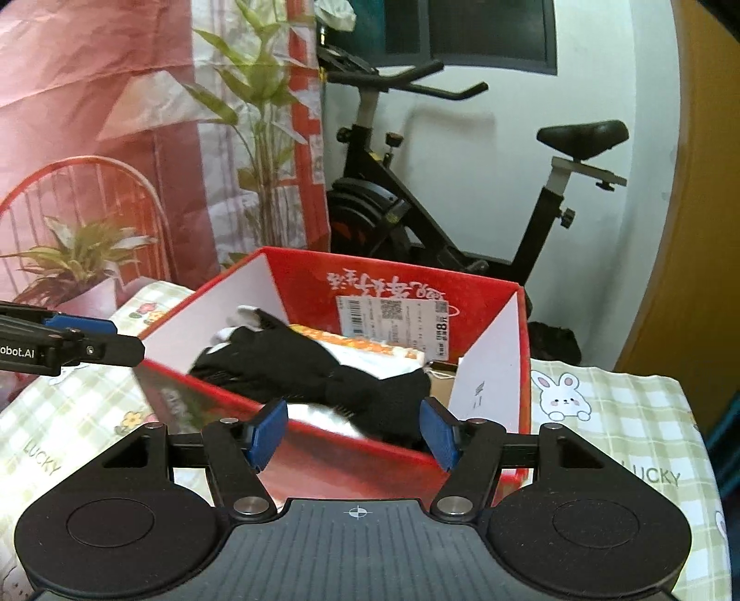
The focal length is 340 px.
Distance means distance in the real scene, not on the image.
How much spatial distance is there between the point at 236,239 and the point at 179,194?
0.654 ft

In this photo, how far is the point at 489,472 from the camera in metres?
0.07

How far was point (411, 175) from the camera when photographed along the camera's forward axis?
1.21 metres

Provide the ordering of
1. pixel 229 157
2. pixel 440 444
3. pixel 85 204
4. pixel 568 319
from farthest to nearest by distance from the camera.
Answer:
pixel 568 319 > pixel 229 157 > pixel 85 204 > pixel 440 444

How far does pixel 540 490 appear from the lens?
5.6 cm

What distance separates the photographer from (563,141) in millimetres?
621

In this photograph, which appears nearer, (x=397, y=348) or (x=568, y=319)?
(x=397, y=348)

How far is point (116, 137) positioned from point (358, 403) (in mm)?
639

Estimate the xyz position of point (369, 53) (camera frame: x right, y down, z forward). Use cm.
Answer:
(7.0, -117.7, 117.1)

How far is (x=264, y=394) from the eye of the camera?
244 millimetres

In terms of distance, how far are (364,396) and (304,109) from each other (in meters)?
0.86

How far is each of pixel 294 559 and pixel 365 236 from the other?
110.4 centimetres

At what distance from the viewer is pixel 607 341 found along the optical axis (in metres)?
0.82

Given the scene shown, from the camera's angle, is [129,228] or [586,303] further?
[586,303]

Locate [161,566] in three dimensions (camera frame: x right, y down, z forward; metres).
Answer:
(-0.029, 0.037, 0.036)

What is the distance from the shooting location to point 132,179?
525 mm

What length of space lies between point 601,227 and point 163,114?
1260 millimetres

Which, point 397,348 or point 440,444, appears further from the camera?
point 397,348

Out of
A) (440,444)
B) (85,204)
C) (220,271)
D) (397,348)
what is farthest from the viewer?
(220,271)

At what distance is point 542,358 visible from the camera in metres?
1.04

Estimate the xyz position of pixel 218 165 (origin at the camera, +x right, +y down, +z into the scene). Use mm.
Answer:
(-307, -356, 683)

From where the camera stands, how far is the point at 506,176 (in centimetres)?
101.2

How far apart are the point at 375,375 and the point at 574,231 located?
1.06 m
